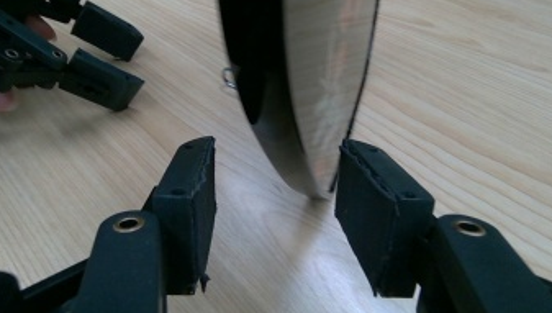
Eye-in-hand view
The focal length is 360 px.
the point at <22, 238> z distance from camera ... 149 millimeters.
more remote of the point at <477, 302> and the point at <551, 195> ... The point at <551, 195>.
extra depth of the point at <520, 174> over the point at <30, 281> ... 58 millimeters.
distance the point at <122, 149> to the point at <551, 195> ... 221 millimeters.
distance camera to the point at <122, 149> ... 187 millimeters.
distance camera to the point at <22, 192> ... 165 millimeters.
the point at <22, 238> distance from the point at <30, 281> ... 23 millimeters.
